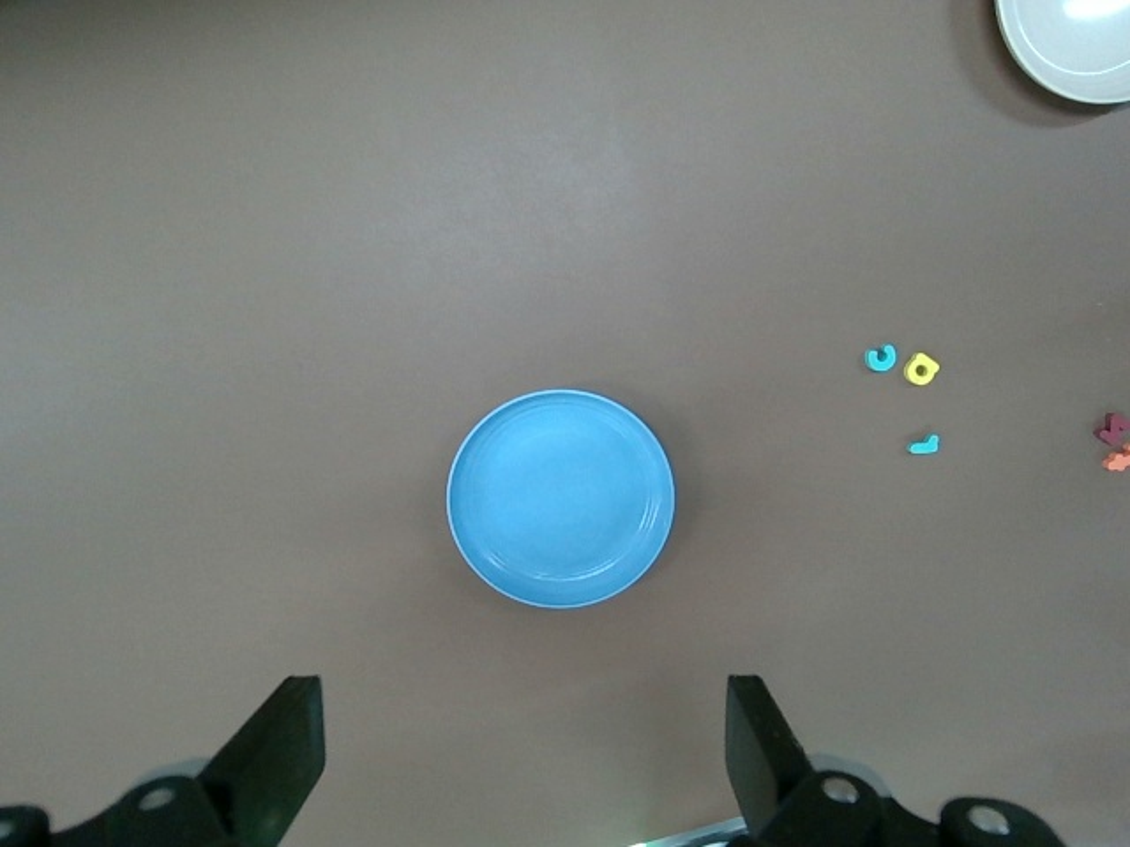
The blue plate is how far from the camera? A rough figure will do. Tell me briefly. The camera depth at the blue plate is 61 cm.
is the blue plate thinner than 40 cm across
Answer yes or no. yes
